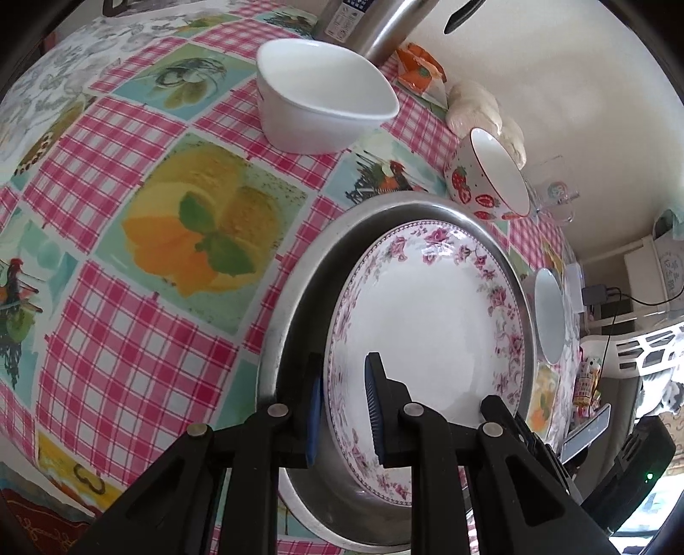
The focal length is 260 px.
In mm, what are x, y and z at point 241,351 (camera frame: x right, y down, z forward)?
(-60, 35, 148)

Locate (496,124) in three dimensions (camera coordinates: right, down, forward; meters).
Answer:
(0.219, -0.239, 0.265)

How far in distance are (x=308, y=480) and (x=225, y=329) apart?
9.8 centimetres

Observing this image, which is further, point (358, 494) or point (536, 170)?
point (536, 170)

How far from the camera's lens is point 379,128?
0.788 feet

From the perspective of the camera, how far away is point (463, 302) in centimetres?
18.7

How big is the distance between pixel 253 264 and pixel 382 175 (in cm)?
14.7

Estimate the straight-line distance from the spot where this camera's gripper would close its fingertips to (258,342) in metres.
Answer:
0.056

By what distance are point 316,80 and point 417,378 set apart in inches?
10.58

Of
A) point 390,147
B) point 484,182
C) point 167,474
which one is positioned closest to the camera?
point 167,474

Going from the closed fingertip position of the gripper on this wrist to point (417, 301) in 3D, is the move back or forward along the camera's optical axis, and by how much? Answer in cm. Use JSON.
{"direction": "forward", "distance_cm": 3.6}

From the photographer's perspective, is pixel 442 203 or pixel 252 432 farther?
pixel 442 203

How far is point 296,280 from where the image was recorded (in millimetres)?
108

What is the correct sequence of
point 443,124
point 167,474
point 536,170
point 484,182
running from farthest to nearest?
1. point 536,170
2. point 443,124
3. point 484,182
4. point 167,474

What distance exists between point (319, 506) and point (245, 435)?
8.5 centimetres

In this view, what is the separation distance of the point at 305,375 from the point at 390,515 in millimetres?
117

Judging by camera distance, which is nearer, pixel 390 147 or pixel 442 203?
pixel 442 203

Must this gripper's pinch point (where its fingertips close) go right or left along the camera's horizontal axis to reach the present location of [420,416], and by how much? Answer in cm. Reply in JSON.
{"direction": "right", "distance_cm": 2.5}

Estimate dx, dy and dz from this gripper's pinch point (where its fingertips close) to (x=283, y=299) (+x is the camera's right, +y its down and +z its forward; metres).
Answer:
(-0.023, -0.032, -0.026)

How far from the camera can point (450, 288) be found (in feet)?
0.594

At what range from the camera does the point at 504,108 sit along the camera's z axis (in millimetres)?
352

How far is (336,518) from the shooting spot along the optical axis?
0.104 m

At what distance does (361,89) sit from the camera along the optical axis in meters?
0.182

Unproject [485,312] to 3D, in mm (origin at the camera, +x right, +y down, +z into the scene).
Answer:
(120, 16, 194)

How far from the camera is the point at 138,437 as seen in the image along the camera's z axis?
105 mm

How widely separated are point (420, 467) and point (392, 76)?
44.3 cm

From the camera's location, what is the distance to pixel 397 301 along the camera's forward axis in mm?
158
